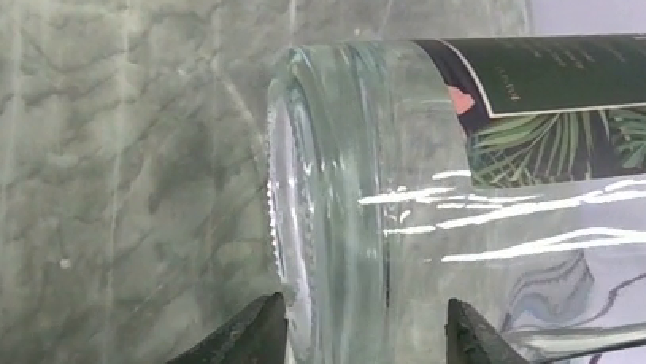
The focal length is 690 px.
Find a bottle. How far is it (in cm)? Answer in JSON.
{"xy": [592, 183], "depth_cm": 15.4}
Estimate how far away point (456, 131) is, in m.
0.148
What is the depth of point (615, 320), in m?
0.171
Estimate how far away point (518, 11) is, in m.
0.566
